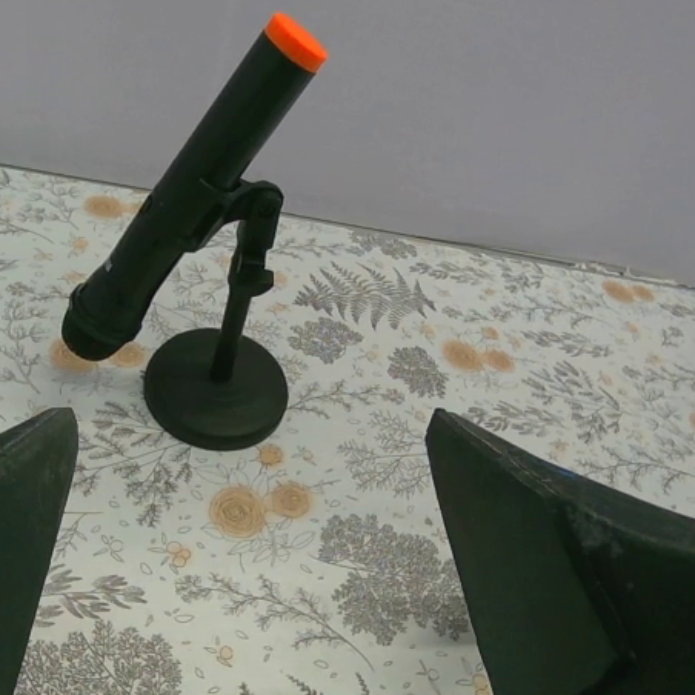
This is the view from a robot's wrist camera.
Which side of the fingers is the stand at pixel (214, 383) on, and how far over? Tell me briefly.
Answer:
3.4 cm to the left or so.
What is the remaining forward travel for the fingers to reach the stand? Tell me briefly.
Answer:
19.8 cm more.
